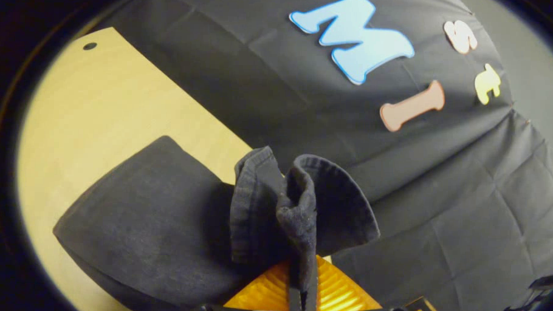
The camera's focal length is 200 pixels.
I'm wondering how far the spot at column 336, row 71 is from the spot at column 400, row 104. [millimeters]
318 mm
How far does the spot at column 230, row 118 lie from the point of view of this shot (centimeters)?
76.1 cm
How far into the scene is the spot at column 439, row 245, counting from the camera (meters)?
0.612 m
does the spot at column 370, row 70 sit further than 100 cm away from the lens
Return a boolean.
false
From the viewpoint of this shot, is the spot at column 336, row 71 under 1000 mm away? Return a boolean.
true
